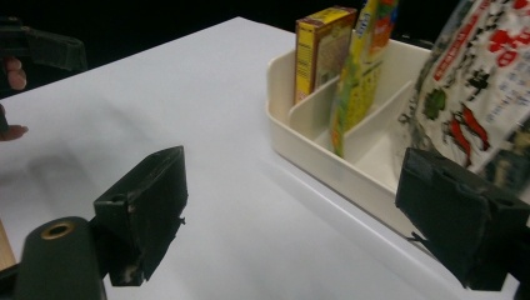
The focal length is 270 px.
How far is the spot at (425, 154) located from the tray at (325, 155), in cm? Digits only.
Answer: 14.1
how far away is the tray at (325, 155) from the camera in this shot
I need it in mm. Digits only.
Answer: 223
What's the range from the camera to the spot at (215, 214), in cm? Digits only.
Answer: 23.8
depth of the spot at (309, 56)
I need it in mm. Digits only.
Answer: 239
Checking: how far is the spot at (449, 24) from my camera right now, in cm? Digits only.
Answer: 22.9
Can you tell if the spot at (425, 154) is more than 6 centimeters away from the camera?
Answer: Yes
